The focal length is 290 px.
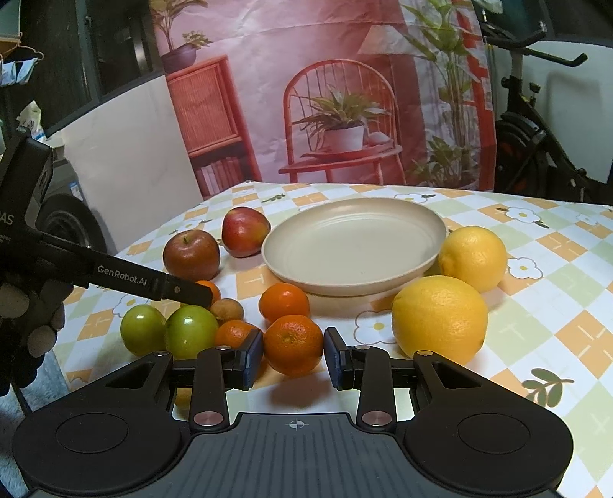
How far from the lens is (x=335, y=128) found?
2.911 ft

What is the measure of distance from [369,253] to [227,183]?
748 mm

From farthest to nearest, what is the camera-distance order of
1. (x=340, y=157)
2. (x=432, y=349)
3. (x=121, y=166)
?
(x=121, y=166)
(x=340, y=157)
(x=432, y=349)

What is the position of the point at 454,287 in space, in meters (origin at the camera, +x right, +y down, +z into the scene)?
(0.095, 0.011, 0.148)

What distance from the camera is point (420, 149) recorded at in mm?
956

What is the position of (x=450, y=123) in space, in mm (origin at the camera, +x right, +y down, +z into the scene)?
(625, -575, 907)

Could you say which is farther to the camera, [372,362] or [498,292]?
[498,292]

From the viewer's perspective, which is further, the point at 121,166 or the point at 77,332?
the point at 121,166

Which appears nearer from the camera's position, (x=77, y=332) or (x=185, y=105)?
(x=77, y=332)

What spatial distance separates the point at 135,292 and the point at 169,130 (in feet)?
3.835

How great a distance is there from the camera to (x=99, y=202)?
1.140 meters

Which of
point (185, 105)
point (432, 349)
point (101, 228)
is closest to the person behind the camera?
point (432, 349)

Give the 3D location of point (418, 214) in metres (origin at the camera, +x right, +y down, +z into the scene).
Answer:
(0.150, -0.064, 0.314)

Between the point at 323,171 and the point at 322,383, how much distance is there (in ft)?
2.914

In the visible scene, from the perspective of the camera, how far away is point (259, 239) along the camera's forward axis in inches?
12.88

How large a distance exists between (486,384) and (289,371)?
96mm

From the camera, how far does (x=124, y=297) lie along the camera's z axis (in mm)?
341

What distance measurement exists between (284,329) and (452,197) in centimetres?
38.2

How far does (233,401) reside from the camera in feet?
0.590

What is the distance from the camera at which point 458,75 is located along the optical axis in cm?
79.9

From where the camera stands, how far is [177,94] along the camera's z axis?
0.746 meters

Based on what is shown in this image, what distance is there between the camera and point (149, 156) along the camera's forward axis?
109.7 centimetres

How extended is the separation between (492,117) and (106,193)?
5.908 ft
